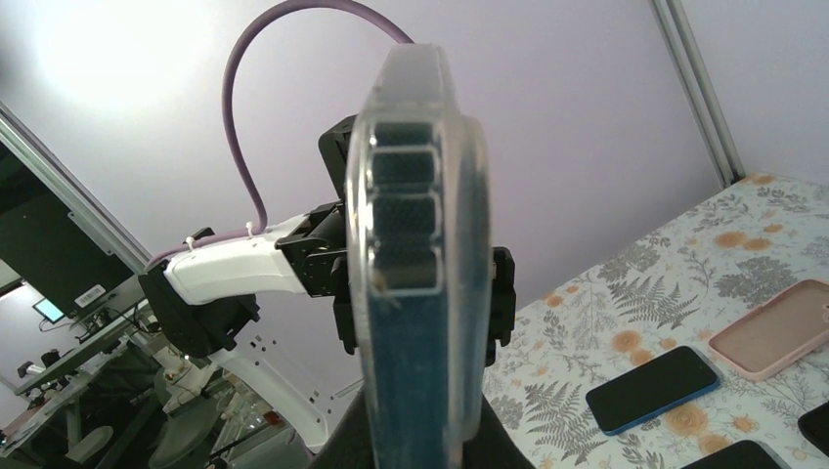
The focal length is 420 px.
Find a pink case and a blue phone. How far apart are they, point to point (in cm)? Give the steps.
Pink case: pixel (774, 329), depth ≈ 49.0 cm
Blue phone: pixel (658, 388), depth ≈ 51.0 cm
Difference in the image plane ≈ 14.7 cm
Depth difference = 51.0 − 49.0 = 2.0 cm
Straight-line distance = √(difference in the image plane² + depth difference²) = √(14.7² + 2.0²) = 14.8 cm
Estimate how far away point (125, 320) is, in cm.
90.7
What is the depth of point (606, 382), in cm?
56.8
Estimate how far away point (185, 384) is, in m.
1.386
